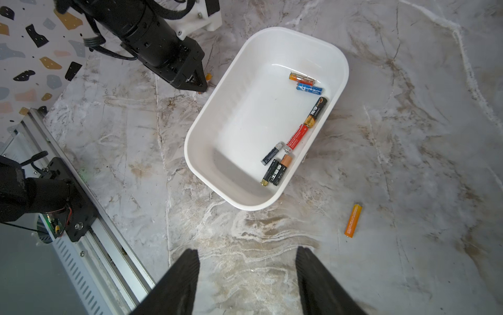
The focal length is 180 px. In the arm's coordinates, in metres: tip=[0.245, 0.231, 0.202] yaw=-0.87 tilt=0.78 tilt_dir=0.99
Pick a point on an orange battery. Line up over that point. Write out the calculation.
Orange battery: pixel (357, 208)
Where the gripper would land: (281, 227)
Offset right in the image ≈ 0.106 m
Offset up in the image ≈ 0.027 m
Image right, in the arm's axes = (cos(yaw), sin(yaw)) = (cos(-0.87), sin(-0.87)) = (0.645, -0.764)
Image up, in the arm's axes = (-sin(yaw), cos(yaw)) = (0.764, 0.645)
Move = offset right × image right + offset up × image up = 0.106 × (0.645, -0.764) + 0.027 × (0.764, 0.645) = (0.089, -0.064) m
Target = tip + move = (0.245, 0.231) + (0.089, -0.064) = (0.334, 0.167) m
Distance to move = √(0.089² + (-0.064)²) = 0.110 m
Lined up already (within 0.02 m)? 0.110 ≥ 0.02, so no
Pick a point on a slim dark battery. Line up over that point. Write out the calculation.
Slim dark battery: pixel (264, 182)
Where the gripper would land: (281, 227)
Offset right in the image ≈ -0.022 m
Offset up in the image ≈ 0.063 m
Image right, in the arm's axes = (cos(yaw), sin(yaw)) = (cos(-0.87), sin(-0.87)) = (0.645, -0.764)
Image up, in the arm's axes = (-sin(yaw), cos(yaw)) = (0.764, 0.645)
Move = offset right × image right + offset up × image up = -0.022 × (0.645, -0.764) + 0.063 × (0.764, 0.645) = (0.034, 0.057) m
Target = tip + move = (0.245, 0.231) + (0.034, 0.057) = (0.279, 0.288) m
Distance to move = √(0.034² + 0.057²) = 0.066 m
Lined up already (within 0.02 m)? 0.066 ≥ 0.02, so no
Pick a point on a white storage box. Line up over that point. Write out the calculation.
White storage box: pixel (255, 109)
Where the gripper would land: (281, 227)
Offset right in the image ≈ -0.037 m
Offset up in the image ≈ 0.187 m
Image right, in the arm's axes = (cos(yaw), sin(yaw)) = (cos(-0.87), sin(-0.87)) = (0.645, -0.764)
Image up, in the arm's axes = (-sin(yaw), cos(yaw)) = (0.764, 0.645)
Move = offset right × image right + offset up × image up = -0.037 × (0.645, -0.764) + 0.187 × (0.764, 0.645) = (0.119, 0.149) m
Target = tip + move = (0.245, 0.231) + (0.119, 0.149) = (0.364, 0.380) m
Distance to move = √(0.119² + 0.149²) = 0.191 m
Lined up already (within 0.02 m)? 0.191 ≥ 0.02, so no
